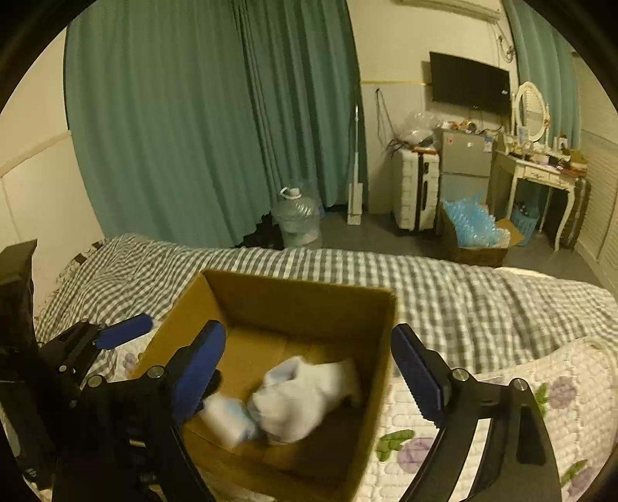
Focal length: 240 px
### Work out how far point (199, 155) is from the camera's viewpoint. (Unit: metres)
I'd estimate 1.221 m.

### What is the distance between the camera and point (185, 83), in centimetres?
95.6 cm.

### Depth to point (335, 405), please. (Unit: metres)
Somewhere near 0.209 m.

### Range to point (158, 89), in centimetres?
Somewhere near 79.4 cm.

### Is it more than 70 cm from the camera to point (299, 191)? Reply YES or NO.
YES

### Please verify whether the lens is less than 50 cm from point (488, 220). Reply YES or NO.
NO

